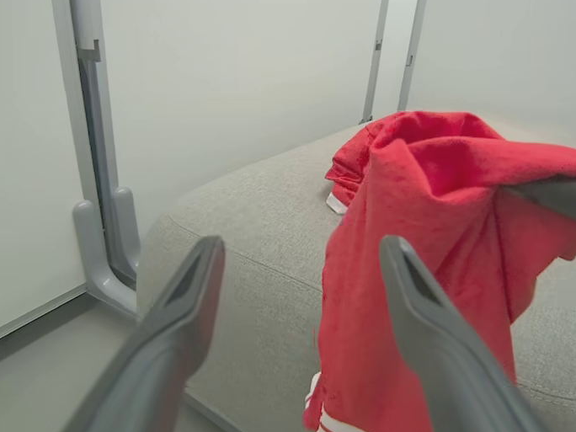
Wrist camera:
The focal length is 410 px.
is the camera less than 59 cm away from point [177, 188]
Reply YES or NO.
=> NO
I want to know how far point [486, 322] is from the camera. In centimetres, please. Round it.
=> 21 cm
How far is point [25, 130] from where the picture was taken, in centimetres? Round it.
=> 63 cm
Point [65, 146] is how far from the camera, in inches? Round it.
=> 27 in
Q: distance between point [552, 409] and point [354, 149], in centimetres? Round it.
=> 31 cm
